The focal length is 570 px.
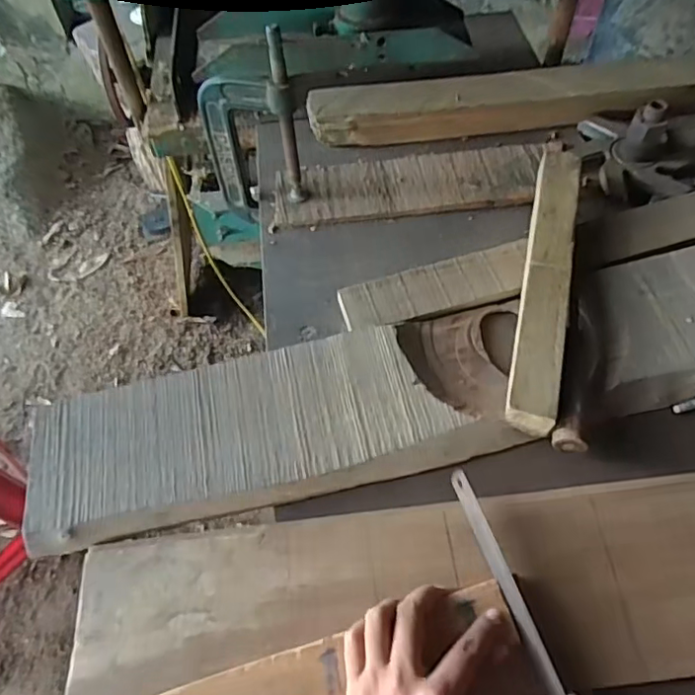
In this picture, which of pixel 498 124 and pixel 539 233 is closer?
pixel 539 233

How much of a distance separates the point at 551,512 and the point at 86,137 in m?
2.033

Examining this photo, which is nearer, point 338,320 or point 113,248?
point 338,320

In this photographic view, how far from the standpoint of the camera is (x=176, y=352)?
1.509m

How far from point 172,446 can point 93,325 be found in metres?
1.223

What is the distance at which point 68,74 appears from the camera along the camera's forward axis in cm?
185.3

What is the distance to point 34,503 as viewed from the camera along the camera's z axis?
1.475ft

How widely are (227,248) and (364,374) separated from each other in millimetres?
395

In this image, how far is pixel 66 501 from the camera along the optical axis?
0.452 metres

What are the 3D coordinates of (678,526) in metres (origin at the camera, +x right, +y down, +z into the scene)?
(0.249, 0.135, 0.431)

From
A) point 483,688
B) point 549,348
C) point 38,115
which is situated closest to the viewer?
point 483,688

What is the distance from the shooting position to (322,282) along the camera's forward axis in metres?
0.582

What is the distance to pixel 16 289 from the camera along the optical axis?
1.625 m

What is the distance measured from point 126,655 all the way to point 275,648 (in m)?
0.105

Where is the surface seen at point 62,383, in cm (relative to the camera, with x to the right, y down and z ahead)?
(-72.9, 9.2, 146.5)

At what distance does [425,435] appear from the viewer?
1.536 ft

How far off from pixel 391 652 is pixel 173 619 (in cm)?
16.1

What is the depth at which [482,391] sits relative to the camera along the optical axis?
1.641 ft

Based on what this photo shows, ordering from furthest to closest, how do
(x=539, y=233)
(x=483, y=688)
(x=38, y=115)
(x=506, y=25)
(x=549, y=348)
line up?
(x=38, y=115)
(x=506, y=25)
(x=539, y=233)
(x=549, y=348)
(x=483, y=688)

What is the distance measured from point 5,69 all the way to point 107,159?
38.6 cm

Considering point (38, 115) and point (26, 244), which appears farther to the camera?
point (38, 115)

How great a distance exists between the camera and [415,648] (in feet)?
1.173

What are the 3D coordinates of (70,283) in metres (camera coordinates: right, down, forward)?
(-0.786, -0.181, 1.623)
